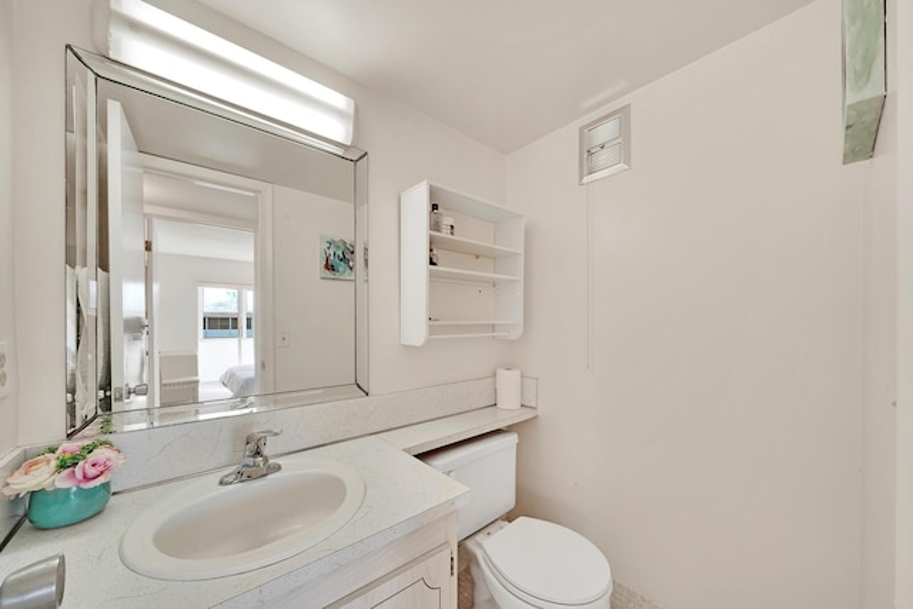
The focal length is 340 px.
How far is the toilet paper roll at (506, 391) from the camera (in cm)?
178.4
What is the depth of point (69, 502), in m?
0.75
